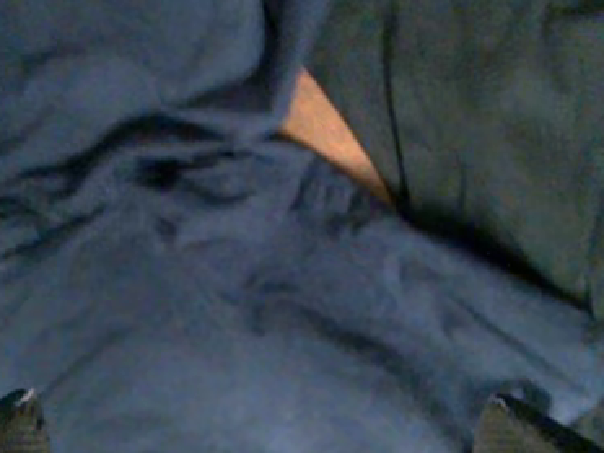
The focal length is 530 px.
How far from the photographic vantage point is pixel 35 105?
26.0cm

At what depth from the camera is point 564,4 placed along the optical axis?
0.235 meters

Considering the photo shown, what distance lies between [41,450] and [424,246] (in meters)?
0.205

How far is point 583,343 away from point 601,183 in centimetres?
7.6

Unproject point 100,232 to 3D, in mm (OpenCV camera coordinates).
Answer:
(-108, 3, 273)

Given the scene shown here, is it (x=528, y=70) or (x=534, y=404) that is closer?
(x=528, y=70)

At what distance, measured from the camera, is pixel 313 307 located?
0.276 m

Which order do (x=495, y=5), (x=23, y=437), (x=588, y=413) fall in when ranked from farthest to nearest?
(x=588, y=413), (x=495, y=5), (x=23, y=437)

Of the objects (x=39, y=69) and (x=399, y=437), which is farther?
(x=399, y=437)

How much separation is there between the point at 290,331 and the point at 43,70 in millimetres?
185

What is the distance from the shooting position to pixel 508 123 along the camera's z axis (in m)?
0.246

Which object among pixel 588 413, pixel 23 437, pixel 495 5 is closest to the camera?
pixel 23 437

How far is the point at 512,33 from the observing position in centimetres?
23.8

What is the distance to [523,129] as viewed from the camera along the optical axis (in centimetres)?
24.6

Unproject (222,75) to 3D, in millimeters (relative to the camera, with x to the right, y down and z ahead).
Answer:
(-39, -73, 254)

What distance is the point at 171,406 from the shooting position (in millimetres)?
292

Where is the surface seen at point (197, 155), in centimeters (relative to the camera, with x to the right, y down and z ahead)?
(-5.3, -3.6, 26.3)

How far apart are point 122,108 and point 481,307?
20.3 cm

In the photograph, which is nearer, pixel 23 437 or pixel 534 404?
pixel 23 437

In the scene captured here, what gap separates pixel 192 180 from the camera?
0.871 feet

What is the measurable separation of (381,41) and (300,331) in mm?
149

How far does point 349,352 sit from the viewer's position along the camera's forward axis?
0.280 m
